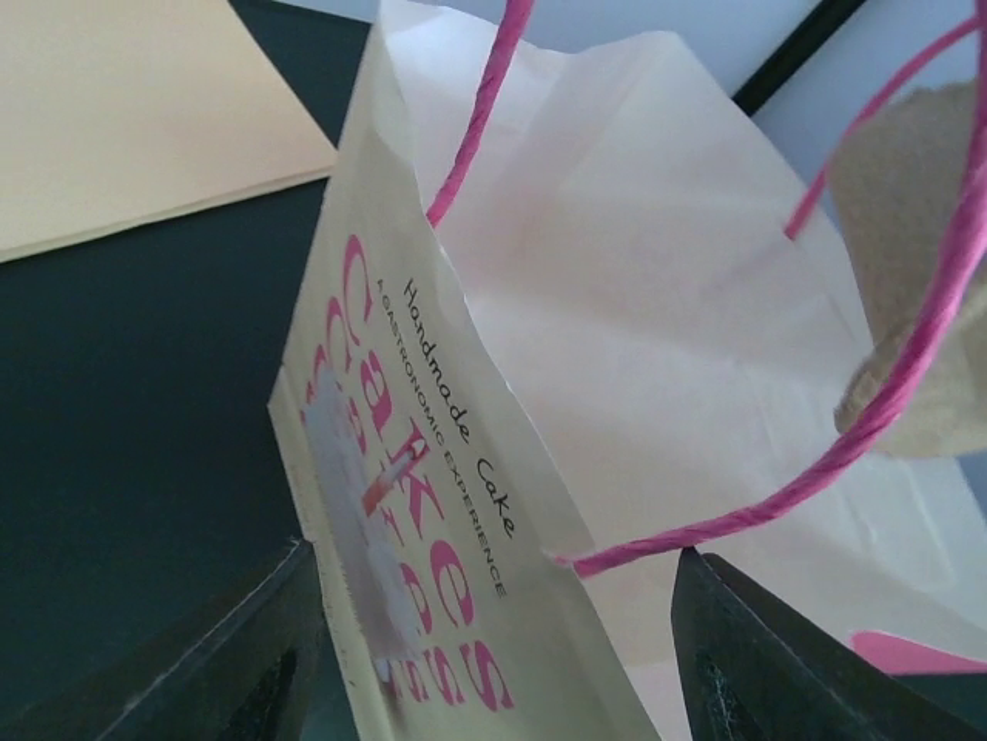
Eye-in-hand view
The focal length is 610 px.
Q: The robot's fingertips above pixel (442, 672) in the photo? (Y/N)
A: Y
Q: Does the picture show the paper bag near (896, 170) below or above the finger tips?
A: above
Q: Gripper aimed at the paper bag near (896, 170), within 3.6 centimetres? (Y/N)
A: N
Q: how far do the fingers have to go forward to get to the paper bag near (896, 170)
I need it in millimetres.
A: 29
